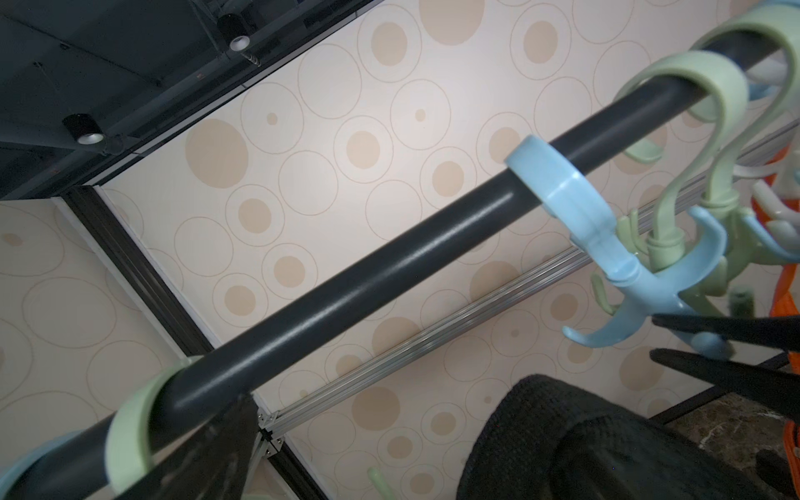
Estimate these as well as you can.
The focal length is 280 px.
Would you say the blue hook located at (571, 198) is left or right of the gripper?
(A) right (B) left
(A)
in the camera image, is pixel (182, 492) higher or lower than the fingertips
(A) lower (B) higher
(A)
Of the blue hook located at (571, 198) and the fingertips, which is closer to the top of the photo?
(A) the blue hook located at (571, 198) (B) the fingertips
(A)
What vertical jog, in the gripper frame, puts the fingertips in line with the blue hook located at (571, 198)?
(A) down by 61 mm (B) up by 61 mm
(B)
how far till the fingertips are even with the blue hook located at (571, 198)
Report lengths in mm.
24 mm
